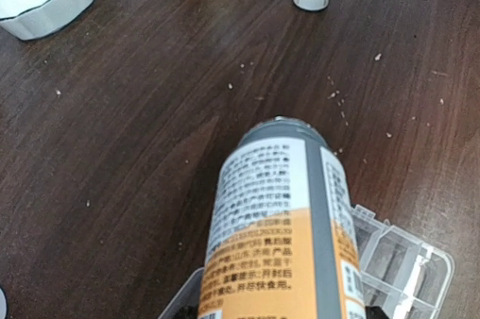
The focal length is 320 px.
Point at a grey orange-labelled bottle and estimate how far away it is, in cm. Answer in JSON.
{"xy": [282, 307], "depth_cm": 6.9}
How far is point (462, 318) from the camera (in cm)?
15.9
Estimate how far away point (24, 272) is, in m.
0.158
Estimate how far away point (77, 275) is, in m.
0.162
